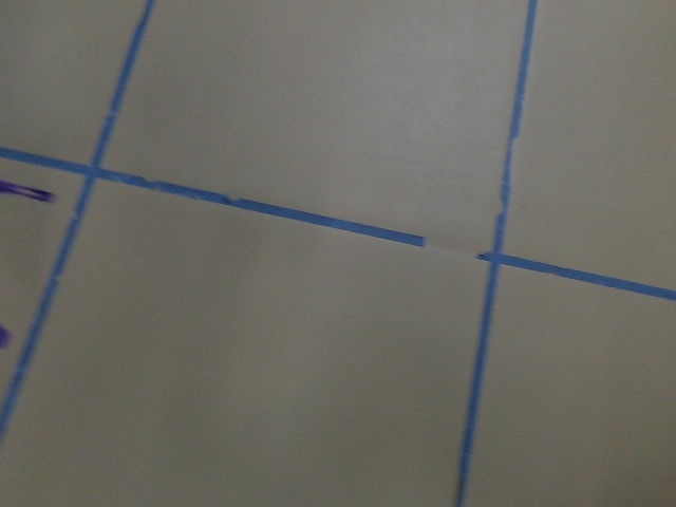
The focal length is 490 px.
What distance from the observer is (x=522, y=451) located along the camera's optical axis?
1.450 ft

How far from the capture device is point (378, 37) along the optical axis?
518 mm

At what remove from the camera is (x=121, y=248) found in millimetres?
445

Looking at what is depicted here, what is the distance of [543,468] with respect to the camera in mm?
441

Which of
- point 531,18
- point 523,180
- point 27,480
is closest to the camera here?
point 27,480

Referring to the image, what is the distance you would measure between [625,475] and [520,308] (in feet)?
0.58

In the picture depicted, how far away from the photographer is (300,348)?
442 mm

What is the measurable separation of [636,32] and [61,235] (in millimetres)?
643

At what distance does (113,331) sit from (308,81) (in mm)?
303

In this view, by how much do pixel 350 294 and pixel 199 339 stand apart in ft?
0.47

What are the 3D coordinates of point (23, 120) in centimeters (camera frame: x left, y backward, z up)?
(29.9, -46.1, 12.4)

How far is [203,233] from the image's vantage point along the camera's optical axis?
455 millimetres

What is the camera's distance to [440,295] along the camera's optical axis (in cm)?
46.5

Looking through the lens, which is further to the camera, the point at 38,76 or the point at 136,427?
the point at 38,76

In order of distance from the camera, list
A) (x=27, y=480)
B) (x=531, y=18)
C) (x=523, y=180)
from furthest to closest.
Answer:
(x=531, y=18), (x=523, y=180), (x=27, y=480)

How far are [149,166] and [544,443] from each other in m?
0.45

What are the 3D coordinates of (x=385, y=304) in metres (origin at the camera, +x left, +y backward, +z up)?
(-0.043, -0.458, -0.050)

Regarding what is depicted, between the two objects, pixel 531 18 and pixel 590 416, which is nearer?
pixel 590 416

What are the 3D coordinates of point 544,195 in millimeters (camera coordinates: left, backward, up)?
(-209, -497, 57)

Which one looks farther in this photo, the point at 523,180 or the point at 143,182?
the point at 523,180

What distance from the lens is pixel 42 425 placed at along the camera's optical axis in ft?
1.34

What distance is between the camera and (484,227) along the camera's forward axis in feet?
1.59

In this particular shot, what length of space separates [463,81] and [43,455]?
52.5 cm
